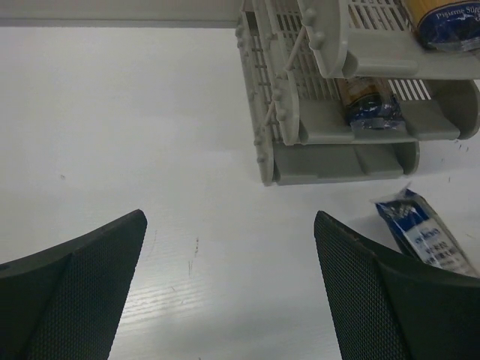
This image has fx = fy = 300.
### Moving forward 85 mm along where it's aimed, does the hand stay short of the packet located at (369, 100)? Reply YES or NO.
YES.

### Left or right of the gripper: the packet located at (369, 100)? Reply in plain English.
Measured against the claw, the packet located at (369, 100) lies right.

